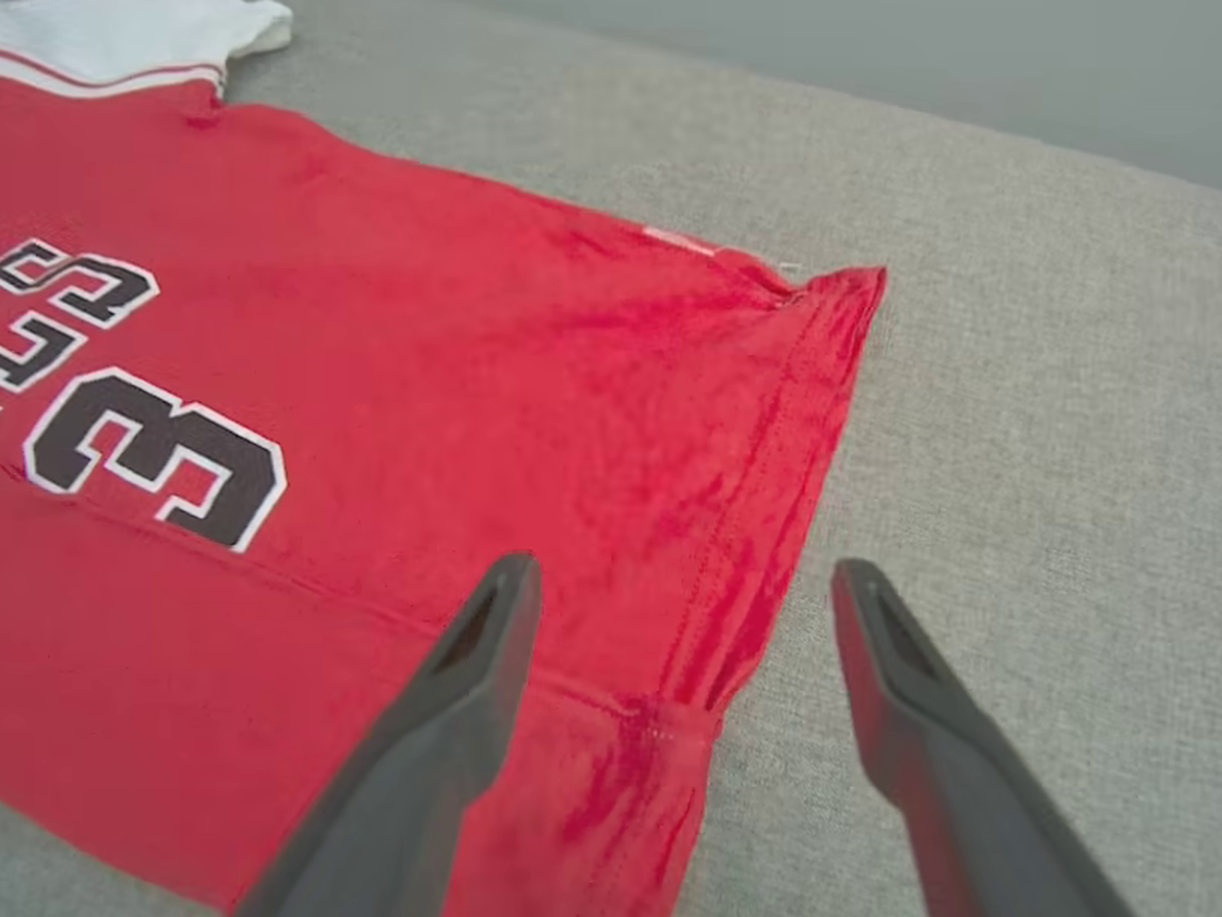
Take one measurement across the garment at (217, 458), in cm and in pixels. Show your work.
Real size: about 24.7 cm
Opposite edges: (54, 831), (355, 145)
Apparent size = sqrt((355 - 54)^2 + (831 - 145)^2) = 749 px
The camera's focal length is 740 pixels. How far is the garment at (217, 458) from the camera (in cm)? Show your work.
Distance = focal length * real size / apparent size = 740 * 24.7 / 749 = 24.4 cm
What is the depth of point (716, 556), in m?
0.21
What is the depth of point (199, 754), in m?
0.19
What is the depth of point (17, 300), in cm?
24.7
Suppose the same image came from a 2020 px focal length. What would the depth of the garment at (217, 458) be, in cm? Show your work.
Distance = focal length * real size / apparent size = 2020 * 24.7 / 749 = 66.6 cm
